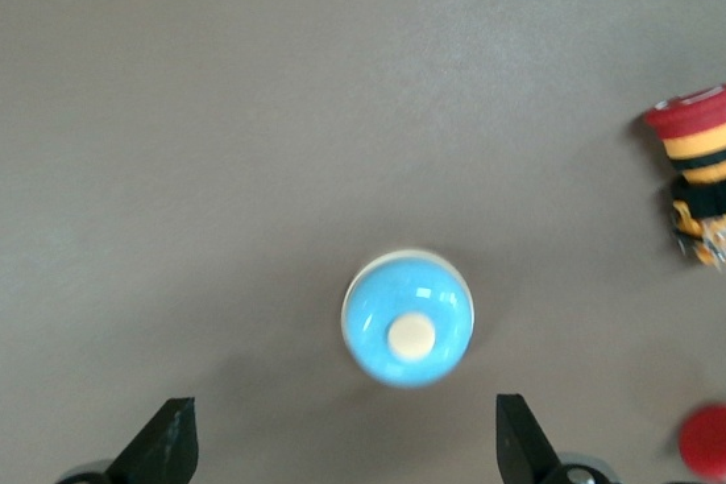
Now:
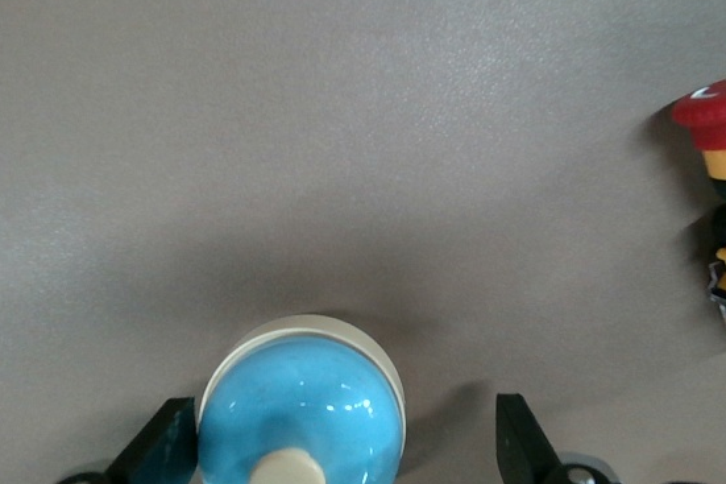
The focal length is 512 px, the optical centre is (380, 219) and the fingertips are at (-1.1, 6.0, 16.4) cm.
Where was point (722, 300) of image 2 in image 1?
[679, 236]
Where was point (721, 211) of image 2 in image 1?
[676, 179]
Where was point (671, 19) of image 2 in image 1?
[644, 59]
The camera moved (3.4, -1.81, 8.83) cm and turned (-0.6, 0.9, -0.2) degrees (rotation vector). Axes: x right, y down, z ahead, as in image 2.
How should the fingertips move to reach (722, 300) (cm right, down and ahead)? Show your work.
Same point in image 1: (679, 236)
Lens distortion: small
Without the rotation = (679, 236) rotated by (0.6, -0.9, 0.2) degrees = (668, 232)
Disparity in y = 232 - 300 = -68 px
Pixels from centre = 232 - 219 = 13 px
Depth = (focal length * move down - pixels from centre * move ahead) / disparity = (512 * (-1.81) - 13 * 8.83) / (-68) = (-926.72 - 114.79) / (-68) = -1041.51 / (-68) = 15.3 cm
Right of the camera ≈ 10.4 cm
Down from the camera ≈ 2.4 cm
Offset = (right, down, depth) - fingertips = (10.4, 2.4, 15.3) - (-1.1, 6.0, 16.4) = (11.5, -3.6, -1.1) cm
Between the fingers? no
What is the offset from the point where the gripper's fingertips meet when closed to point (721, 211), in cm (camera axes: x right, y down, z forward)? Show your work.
Same point in image 1: (676, 179)
Lens distortion: small
Without the rotation = (676, 179) rotated by (0.6, -0.9, 0.2) degrees = (666, 175)
Disparity in x = 666 - 721 = -55 px
Pixels from centre = 666 - 380 = 286 px
Depth = (focal length * move right - pixels from centre * move ahead) / disparity = (512 * 3.4 - 286 * 8.83) / (-55) = (1740.8 - 2525.38) / (-55) = -784.58 / (-55) = 14.3 cm
Right of the camera = (x - centre x) * depth / focal length = (721 - 380) * 14.3 / 512 = 9.5 cm
Down from the camera = (y - centre y) * depth / focal length = (211 - 219) * 14.3 / 512 = -0.2 cm
Offset = (right, down, depth) - fingertips = (9.5, -0.2, 14.3) - (-1.1, 6.0, 16.4) = (10.6, -6.2, -2.1) cm
Between the fingers? no
